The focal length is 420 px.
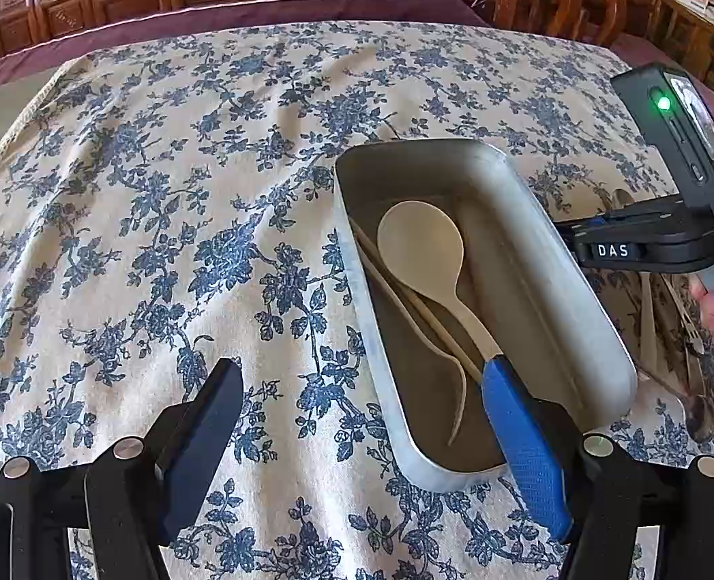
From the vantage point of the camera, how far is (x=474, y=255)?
285mm

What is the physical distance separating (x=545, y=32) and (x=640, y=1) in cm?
86.5

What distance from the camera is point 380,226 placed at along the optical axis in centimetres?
25.9

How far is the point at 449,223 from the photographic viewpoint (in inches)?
10.49

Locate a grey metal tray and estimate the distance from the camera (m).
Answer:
(562,284), 0.230 m

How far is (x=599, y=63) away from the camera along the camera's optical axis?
0.556m

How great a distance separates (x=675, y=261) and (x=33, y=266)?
414 millimetres

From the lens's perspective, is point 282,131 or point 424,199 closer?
point 424,199

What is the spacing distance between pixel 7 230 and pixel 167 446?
35.0cm

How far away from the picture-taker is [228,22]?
2.714ft

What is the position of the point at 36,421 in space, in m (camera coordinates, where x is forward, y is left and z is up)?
(0.194, 0.197, -0.086)

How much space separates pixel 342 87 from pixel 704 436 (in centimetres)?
46.7

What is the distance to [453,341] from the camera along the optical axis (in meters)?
0.239

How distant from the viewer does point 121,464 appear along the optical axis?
7.2 cm

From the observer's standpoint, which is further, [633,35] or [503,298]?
[633,35]

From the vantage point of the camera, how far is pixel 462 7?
94.4cm

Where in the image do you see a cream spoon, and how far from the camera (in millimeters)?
(422,245), 260 millimeters

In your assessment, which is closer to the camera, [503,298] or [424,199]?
[503,298]

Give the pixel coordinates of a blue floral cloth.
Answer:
(125, 216)

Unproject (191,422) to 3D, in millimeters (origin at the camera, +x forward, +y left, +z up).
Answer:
(90, 39, -32)
